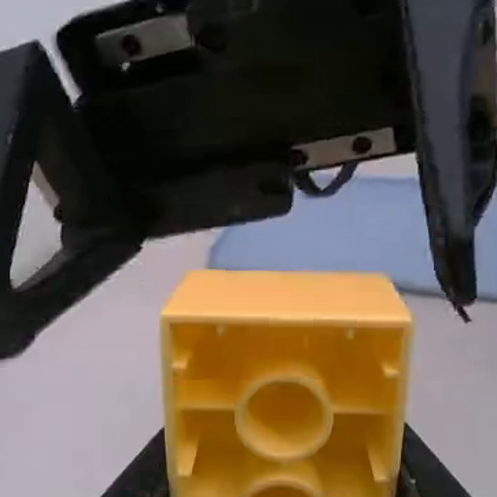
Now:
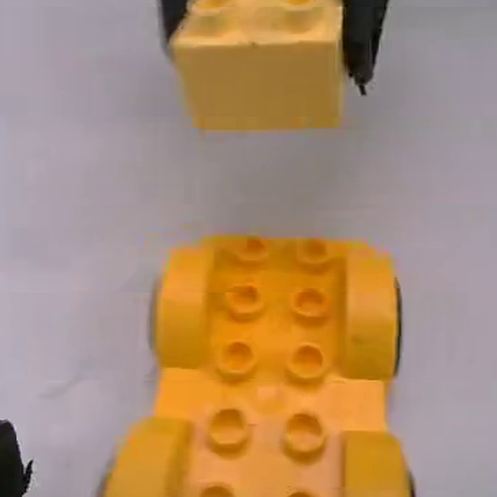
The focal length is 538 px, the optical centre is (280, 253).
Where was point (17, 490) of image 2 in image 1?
on the gripper
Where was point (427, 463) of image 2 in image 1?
out of view
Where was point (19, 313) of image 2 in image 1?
out of view
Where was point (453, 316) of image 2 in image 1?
out of view
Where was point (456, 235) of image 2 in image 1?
out of view
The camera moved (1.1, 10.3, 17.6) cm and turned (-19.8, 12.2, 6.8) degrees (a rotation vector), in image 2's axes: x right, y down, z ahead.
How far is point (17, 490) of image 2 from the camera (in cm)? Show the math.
Match in image 1: it moves with the camera, so can't triangulate
Depth by eye: about 9.3 cm
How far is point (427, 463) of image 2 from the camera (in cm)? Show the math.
Match in image 1: out of view, so can't triangulate
Depth by eye: about 13.1 cm
